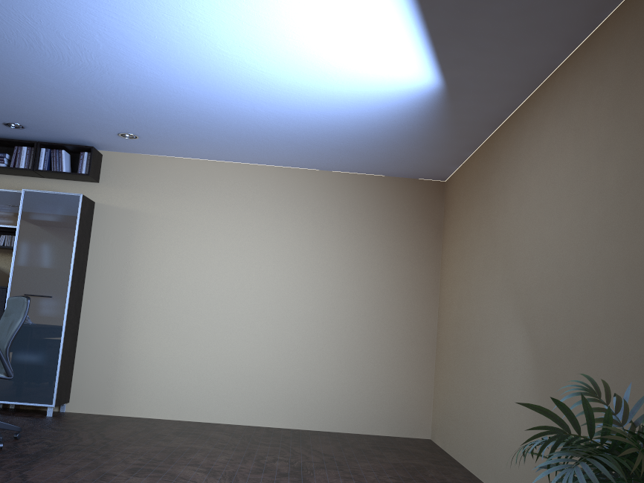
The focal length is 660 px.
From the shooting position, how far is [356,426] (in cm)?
751

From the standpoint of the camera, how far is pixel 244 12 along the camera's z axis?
13.4ft

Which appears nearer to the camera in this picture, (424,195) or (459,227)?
(459,227)

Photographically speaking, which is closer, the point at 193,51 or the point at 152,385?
the point at 193,51

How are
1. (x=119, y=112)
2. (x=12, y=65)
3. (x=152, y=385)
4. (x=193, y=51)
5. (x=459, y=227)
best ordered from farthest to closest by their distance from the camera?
(x=152, y=385)
(x=459, y=227)
(x=119, y=112)
(x=12, y=65)
(x=193, y=51)

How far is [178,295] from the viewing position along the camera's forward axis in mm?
7634

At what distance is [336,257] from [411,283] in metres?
0.94

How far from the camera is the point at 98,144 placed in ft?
24.9

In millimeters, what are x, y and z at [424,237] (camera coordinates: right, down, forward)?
(1227, -53, 7834)

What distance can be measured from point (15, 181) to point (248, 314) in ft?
10.3

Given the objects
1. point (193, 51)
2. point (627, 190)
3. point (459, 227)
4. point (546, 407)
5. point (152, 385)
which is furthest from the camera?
point (152, 385)

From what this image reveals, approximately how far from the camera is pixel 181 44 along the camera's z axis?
464 cm

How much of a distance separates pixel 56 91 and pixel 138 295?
2.63 meters

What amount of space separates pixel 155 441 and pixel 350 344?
2.53m

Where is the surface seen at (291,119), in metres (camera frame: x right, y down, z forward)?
(-0.28, -1.13, 6.09)

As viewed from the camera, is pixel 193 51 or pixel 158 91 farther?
pixel 158 91

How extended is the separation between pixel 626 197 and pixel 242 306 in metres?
5.04

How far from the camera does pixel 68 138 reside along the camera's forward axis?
740 centimetres

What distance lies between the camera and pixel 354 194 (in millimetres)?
7869

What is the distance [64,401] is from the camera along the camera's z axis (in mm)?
7261

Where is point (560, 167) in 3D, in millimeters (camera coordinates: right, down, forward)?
(1561, -487, 4302)

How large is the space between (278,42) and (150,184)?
379cm

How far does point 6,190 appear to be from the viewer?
7389mm
